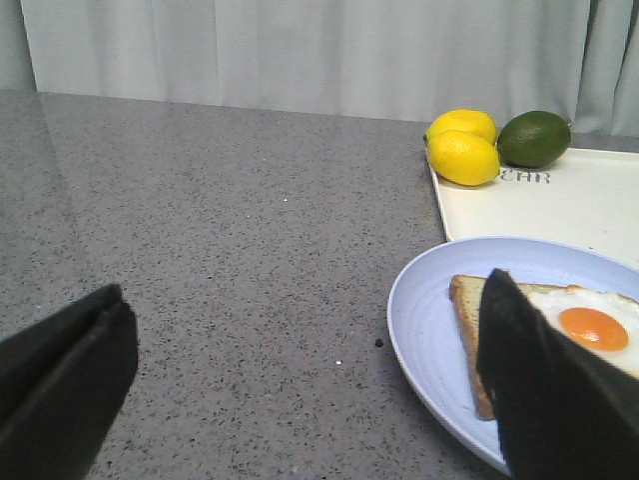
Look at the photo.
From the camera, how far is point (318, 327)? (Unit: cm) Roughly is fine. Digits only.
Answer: 35
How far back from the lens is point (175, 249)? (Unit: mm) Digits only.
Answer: 425
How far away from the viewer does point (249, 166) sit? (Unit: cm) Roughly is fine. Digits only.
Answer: 57
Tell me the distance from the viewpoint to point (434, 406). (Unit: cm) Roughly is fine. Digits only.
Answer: 26
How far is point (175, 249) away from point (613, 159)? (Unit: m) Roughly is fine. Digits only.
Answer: 0.54
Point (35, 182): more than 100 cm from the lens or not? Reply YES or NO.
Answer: NO
